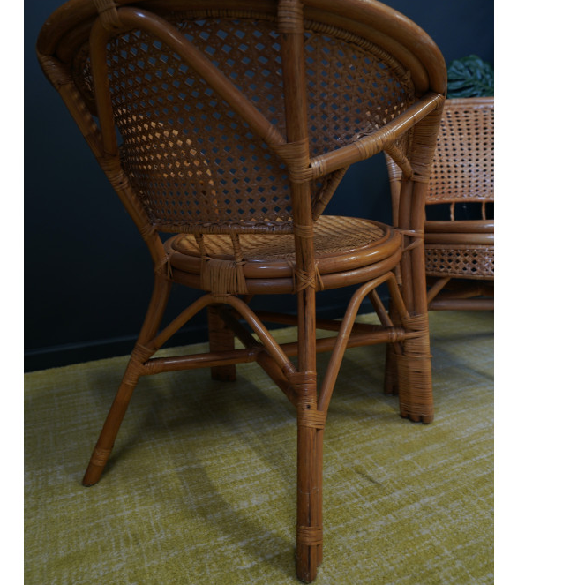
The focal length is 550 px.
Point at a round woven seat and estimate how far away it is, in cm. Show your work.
Position in the image: (280, 254)
Edges: (170, 261), (400, 247)
Size in pixels = √((400 - 170)² + (261 - 247)²) = 230 px
Physical size ≈ 46.3 cm
Distance from the camera = focal length · physical size / size in pixels = 550 · 46.3 / 230 = 110.7 cm
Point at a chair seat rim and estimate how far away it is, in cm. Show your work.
Position in the image: (286, 266)
Edges: (169, 260), (401, 246)
Size in pixels = √((401 - 169)² + (260 - 246)²) = 232 px
Physical size ≈ 45.3 cm
Distance from the camera = focal length · physical size / size in pixels = 550 · 45.3 / 232 = 107.4 cm
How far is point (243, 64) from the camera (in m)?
0.87
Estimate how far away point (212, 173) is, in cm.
95.6
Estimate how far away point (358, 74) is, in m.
0.93
